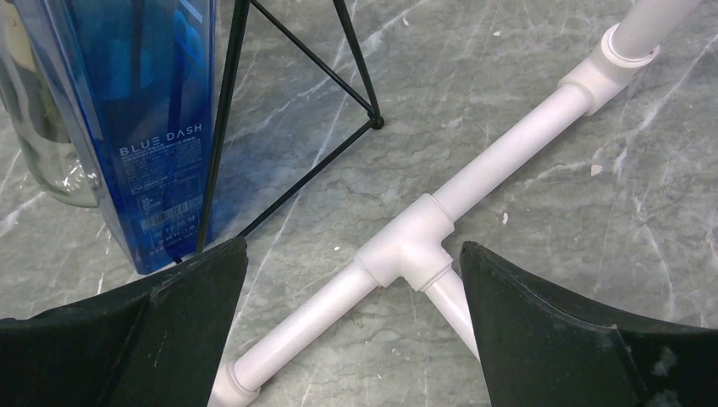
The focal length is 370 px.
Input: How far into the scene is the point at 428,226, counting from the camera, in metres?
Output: roughly 0.250 m
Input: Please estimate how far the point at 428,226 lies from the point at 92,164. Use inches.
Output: roughly 7.9 in
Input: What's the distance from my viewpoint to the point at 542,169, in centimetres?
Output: roughly 27.5 cm
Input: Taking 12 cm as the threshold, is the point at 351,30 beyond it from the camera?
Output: yes
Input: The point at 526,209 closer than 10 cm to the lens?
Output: no
